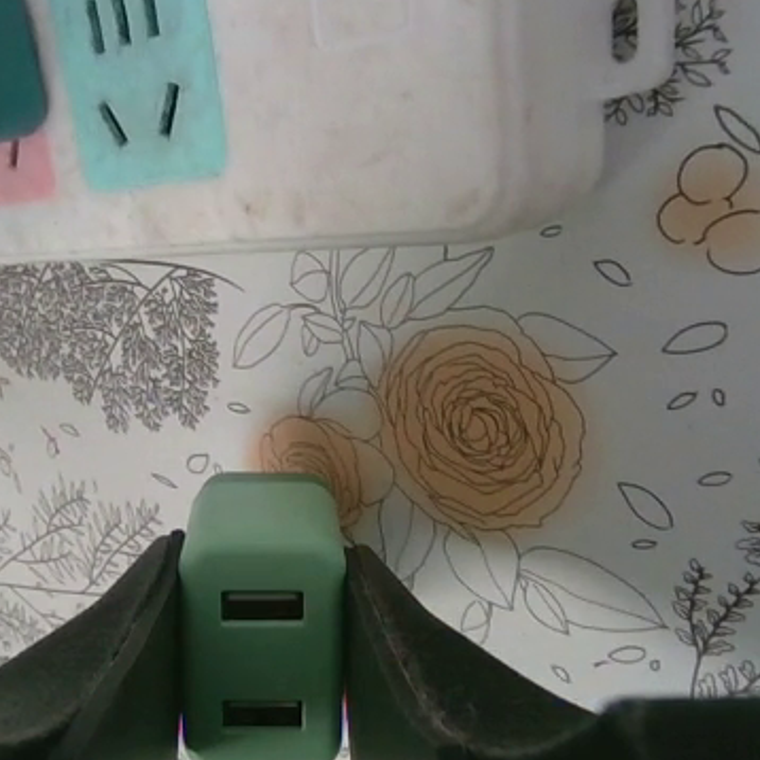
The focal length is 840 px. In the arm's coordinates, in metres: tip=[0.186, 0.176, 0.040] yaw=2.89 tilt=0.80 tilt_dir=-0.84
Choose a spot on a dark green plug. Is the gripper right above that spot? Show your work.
Dark green plug: at (264, 648)
Spot straight below the gripper: (361, 499)
Gap right in the image ≈ 0.017 m (as if seen from straight overhead; perspective puts the point's pixel left of the landing spot)
Gap up in the image ≈ 0.001 m
Image right, in the arm's axes = (cos(yaw), sin(yaw)) = (cos(2.89), sin(2.89)) = (-0.969, 0.249)
Image up, in the arm's axes = (-sin(yaw), cos(yaw)) = (-0.249, -0.969)
Move = gap right × image right + gap up × image up = 0.017 × (-0.969, 0.249) + 0.001 × (-0.249, -0.969) = (-0.017, 0.003) m
New position = tip + move = (0.186, 0.176) + (-0.017, 0.003) = (0.169, 0.179) m
Length of the move = √((-0.017)² + 0.003²) = 0.017 m
Lined up (within 0.02 m)? 0.017 < 0.02, so yes
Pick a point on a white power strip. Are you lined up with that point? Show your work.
White power strip: at (442, 117)
Spot straight below the gripper: (361, 499)
Gap right in the image ≈ 0.030 m
Gap up in the image ≈ 0.076 m
Image right, in the arm's axes = (cos(yaw), sin(yaw)) = (cos(2.89), sin(2.89)) = (-0.969, 0.249)
Image up, in the arm's axes = (-sin(yaw), cos(yaw)) = (-0.249, -0.969)
Move = gap right × image right + gap up × image up = 0.030 × (-0.969, 0.249) + 0.076 × (-0.249, -0.969) = (-0.048, -0.066) m
New position = tip + move = (0.186, 0.176) + (-0.048, -0.066) = (0.138, 0.110) m
Length of the move = √((-0.048)² + (-0.066)²) = 0.082 m
Lined up (within 0.02 m)? 0.082 ≥ 0.02, so no
